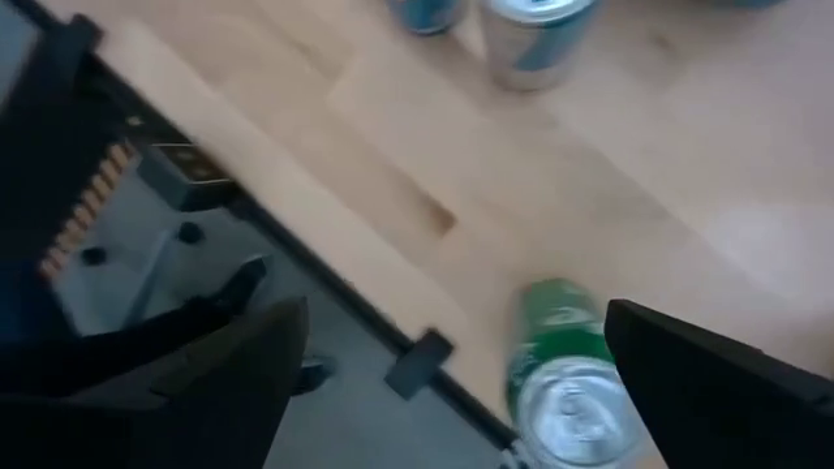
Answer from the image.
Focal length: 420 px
For the fingertips to be even with the green can at column 563, row 371, the arm must advance 4.8 cm.
The green can at column 563, row 371 is positioned to the gripper's right.
The up/down move of the end effector in its own frame that lines it up with the green can at column 563, row 371 is 5.7 cm down.
